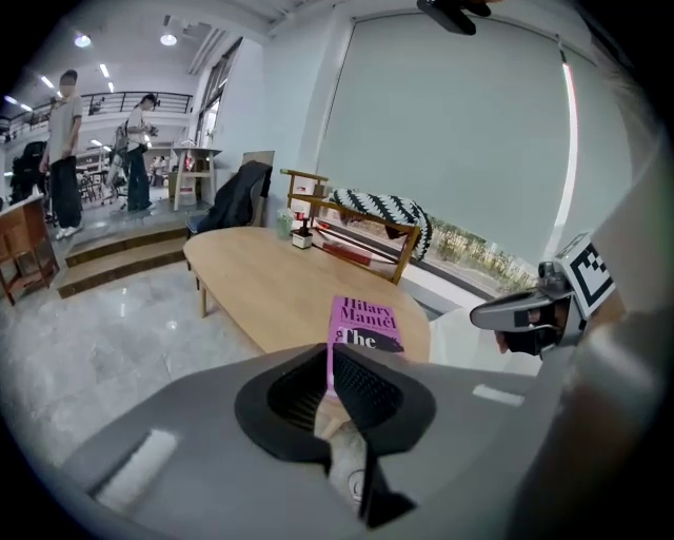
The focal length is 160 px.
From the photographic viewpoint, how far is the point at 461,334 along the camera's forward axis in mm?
550

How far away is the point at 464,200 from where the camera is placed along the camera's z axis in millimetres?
720

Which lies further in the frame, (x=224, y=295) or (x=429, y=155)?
(x=429, y=155)

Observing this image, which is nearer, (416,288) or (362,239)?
(416,288)

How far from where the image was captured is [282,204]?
127.7cm

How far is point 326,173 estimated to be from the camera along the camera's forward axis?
1176 mm

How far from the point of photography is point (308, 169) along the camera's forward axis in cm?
116.8

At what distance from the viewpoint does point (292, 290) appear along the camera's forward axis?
43.2cm

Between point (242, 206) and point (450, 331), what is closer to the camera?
point (450, 331)

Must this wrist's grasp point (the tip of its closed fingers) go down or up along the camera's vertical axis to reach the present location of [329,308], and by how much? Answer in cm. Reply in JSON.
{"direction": "down", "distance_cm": 5.3}

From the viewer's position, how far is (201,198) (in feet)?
6.685

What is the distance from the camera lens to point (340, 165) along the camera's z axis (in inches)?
43.06

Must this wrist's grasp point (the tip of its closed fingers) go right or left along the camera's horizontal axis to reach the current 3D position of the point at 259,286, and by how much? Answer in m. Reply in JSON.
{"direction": "left", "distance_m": 0.207}

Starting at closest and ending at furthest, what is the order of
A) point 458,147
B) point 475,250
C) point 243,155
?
point 458,147 → point 475,250 → point 243,155

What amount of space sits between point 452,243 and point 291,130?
1.486 metres

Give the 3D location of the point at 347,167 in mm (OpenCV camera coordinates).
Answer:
(110, -746, 1070)

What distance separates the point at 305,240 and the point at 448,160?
3.082 ft

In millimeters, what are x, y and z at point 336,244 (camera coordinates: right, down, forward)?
(22, -124, 846)

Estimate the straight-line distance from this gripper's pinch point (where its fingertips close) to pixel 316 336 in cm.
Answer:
22.5

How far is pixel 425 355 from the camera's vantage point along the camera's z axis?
0.315 m

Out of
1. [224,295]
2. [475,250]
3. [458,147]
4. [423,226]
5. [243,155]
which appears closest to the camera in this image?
[224,295]

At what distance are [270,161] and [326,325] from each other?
4.923 ft

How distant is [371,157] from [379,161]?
7.3 cm

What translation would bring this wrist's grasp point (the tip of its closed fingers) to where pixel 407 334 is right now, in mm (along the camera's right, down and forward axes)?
(184, 121, 260)

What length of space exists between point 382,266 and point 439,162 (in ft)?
2.362

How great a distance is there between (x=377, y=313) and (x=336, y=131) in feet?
4.412

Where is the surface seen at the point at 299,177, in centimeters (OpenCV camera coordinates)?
(-26.0, -71.2, 115.6)
